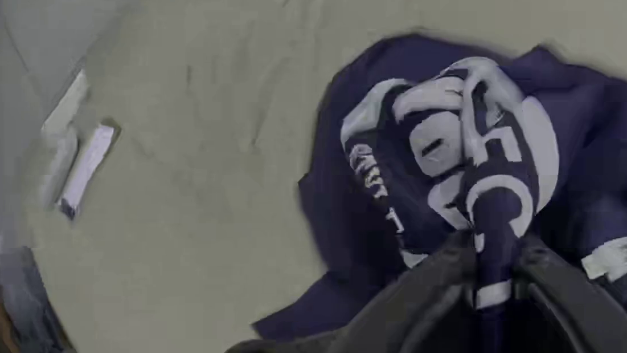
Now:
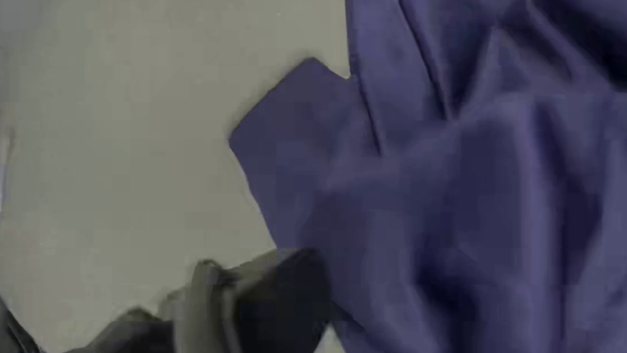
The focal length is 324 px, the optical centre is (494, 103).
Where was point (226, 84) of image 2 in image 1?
hidden
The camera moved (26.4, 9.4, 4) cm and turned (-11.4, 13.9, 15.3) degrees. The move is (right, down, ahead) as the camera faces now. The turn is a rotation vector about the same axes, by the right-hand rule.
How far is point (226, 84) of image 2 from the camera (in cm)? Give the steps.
In image 1: hidden, so can't triangulate
Depth by eye ≈ 22.0 cm
